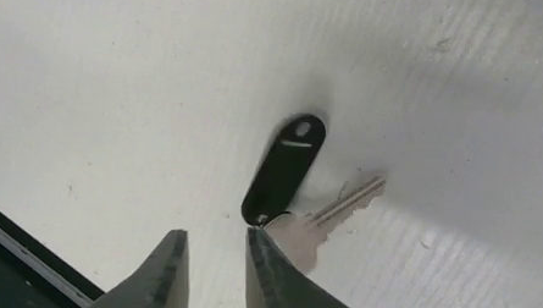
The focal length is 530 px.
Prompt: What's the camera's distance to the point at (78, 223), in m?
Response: 0.26 m

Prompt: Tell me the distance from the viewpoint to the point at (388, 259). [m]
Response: 0.19 m

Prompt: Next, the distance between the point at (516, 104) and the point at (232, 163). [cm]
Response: 10 cm

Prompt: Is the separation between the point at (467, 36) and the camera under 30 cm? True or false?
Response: true

